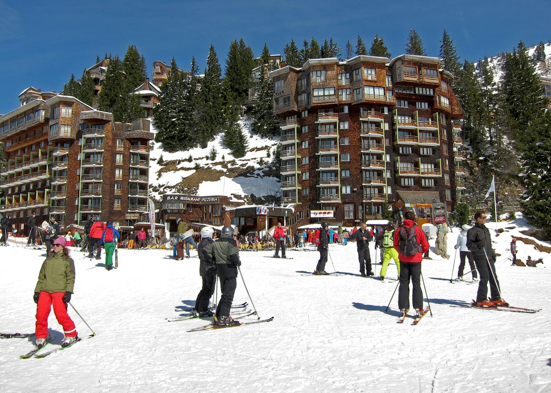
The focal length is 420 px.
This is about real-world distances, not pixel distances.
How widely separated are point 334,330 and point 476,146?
7268 centimetres

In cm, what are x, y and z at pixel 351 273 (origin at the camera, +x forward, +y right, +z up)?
(1681, 307, -310)

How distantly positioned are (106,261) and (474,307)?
14566 millimetres

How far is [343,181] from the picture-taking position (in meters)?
58.7

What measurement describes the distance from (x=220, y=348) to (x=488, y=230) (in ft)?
21.6

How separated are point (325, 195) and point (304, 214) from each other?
425cm

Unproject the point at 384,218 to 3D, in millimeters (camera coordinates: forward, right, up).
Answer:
(55656, 14619, -2995)

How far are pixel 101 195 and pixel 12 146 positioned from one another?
28485 millimetres

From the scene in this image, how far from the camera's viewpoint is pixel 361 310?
31.1ft

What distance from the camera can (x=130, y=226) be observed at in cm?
5878

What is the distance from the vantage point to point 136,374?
5727mm

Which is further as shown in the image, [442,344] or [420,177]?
[420,177]

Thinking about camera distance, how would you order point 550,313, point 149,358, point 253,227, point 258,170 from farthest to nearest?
point 258,170 > point 253,227 > point 550,313 > point 149,358

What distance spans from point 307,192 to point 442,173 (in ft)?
66.6

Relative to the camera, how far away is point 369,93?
59344 mm

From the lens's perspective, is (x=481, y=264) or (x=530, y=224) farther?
(x=530, y=224)

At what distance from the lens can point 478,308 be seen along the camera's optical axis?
9086 mm

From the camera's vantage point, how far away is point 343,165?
59.2 metres

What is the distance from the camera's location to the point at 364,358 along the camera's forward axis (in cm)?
604

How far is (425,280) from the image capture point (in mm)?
14547

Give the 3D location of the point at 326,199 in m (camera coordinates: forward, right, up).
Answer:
(57.44, 7.05, -0.40)

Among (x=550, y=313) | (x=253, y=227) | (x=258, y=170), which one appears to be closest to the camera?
(x=550, y=313)

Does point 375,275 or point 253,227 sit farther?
point 253,227
